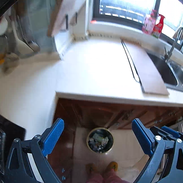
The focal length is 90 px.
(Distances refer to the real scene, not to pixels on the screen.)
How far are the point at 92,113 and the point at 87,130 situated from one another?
1.786 ft

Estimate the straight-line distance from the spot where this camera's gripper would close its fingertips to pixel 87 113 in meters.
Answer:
0.354

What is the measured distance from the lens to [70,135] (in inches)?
24.57

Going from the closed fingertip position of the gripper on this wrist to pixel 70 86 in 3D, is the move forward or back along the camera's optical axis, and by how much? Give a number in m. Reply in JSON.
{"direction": "forward", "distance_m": 0.170}

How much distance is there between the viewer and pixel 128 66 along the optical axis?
375 mm

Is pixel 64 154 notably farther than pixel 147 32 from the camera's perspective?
No

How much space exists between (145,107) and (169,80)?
418 mm

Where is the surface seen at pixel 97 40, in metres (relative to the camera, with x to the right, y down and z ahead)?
(0.035, -0.365, 0.539)

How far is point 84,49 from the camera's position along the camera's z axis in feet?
1.473

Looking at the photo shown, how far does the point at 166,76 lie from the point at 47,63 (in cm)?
84.8

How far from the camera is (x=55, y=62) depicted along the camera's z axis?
379 mm

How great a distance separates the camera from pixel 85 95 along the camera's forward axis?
283 mm

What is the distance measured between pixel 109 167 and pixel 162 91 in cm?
86.8

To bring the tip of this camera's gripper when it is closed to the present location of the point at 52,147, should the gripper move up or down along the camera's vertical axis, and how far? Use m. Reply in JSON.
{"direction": "down", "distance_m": 0.020}

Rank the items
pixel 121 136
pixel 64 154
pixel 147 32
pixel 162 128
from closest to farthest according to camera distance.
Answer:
pixel 162 128
pixel 64 154
pixel 147 32
pixel 121 136

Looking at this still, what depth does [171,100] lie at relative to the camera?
27.1cm

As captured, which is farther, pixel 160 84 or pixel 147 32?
pixel 147 32

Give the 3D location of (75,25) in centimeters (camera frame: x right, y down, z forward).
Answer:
(-11.6, -43.9, 45.3)

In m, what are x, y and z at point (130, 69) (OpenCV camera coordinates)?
(0.180, -0.106, 0.366)

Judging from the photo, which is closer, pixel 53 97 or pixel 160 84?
pixel 53 97

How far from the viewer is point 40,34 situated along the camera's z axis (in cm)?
27.4

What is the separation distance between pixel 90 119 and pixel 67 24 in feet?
1.838

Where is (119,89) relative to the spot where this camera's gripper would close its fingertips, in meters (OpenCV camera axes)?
(0.089, -0.046, 0.166)

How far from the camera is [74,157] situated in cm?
71.4

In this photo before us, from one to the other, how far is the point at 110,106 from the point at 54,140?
294 millimetres

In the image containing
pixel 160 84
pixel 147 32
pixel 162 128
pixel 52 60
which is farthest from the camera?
pixel 147 32

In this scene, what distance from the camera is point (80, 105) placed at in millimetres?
382
